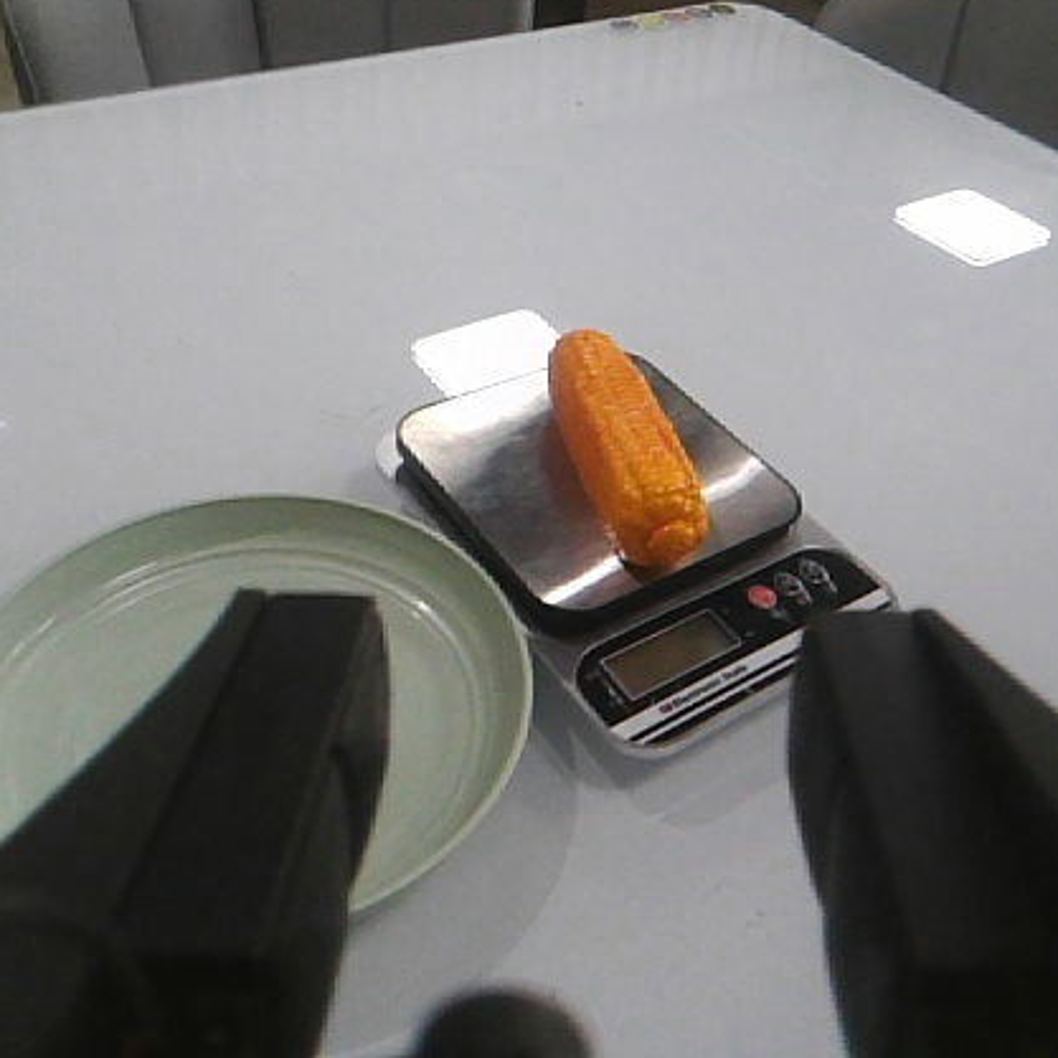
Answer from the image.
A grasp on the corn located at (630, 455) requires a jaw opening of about 4 cm.
